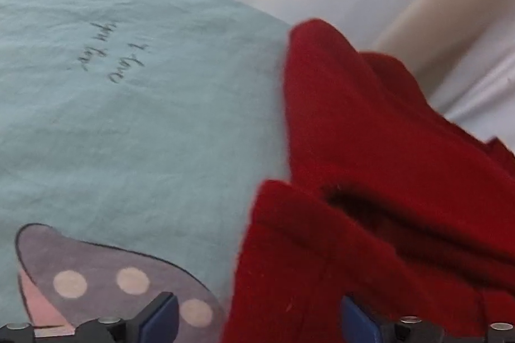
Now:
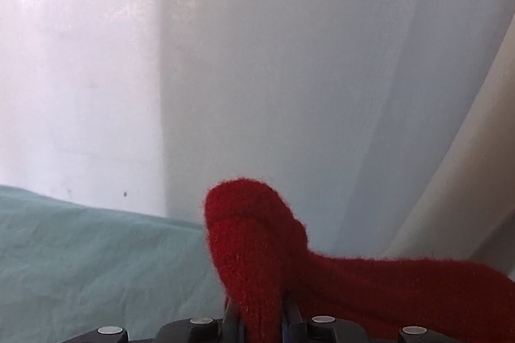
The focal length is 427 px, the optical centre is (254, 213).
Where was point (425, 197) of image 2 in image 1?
[384, 36]
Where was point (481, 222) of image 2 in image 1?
[412, 58]
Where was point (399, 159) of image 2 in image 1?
[375, 11]
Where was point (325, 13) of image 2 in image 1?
out of view
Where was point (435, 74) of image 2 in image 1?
out of view
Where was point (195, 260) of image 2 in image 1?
[260, 21]
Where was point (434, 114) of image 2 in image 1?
out of view
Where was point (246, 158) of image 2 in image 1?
out of view
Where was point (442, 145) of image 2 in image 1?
[400, 11]
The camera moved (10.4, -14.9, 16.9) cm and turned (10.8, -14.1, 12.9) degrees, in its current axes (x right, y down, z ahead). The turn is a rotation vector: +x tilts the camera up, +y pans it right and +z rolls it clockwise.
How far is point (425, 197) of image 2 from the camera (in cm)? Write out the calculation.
Same point in image 1: (384, 36)
Lens distortion: too large to triangulate
Depth ~ 25.7 cm
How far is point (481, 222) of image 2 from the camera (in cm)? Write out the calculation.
Same point in image 1: (412, 58)
Lens distortion: too large to triangulate
Depth ~ 24.4 cm
